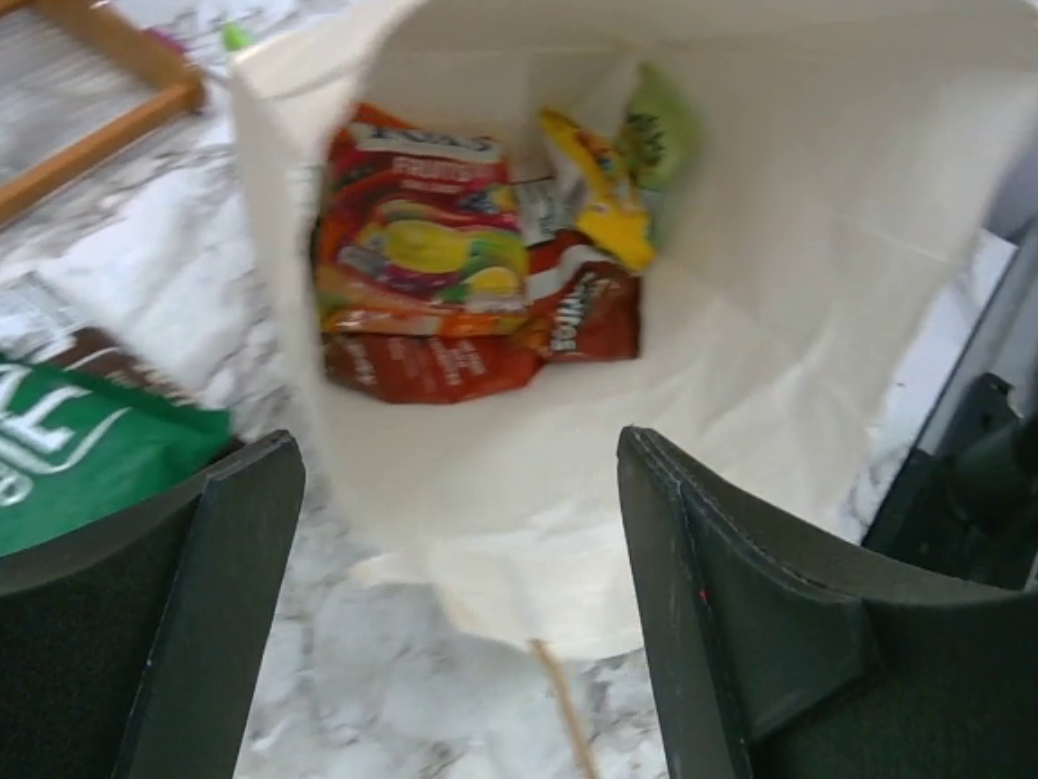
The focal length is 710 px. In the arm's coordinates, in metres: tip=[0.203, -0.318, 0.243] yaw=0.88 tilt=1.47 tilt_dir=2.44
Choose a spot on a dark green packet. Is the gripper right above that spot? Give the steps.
Dark green packet: pixel (27, 454)
Where the gripper would land: (407, 659)
Gap right in the picture ≈ -0.160 m
Gap up in the picture ≈ 0.057 m
Picture right, in the arm's axes = (cos(yaw), sin(yaw)) = (cos(0.88), sin(0.88)) = (0.637, 0.771)
Picture up, in the arm's axes = (-sin(yaw), cos(yaw)) = (-0.771, 0.637)
Move = gap right × picture right + gap up × picture up = -0.160 × (0.637, 0.771) + 0.057 × (-0.771, 0.637) = (-0.146, -0.087) m
Target = tip + move = (0.203, -0.318) + (-0.146, -0.087) = (0.057, -0.405) m
Distance to move = √((-0.146)² + (-0.087)²) = 0.170 m
Lined up (within 0.02 m)? 0.170 ≥ 0.02, so no
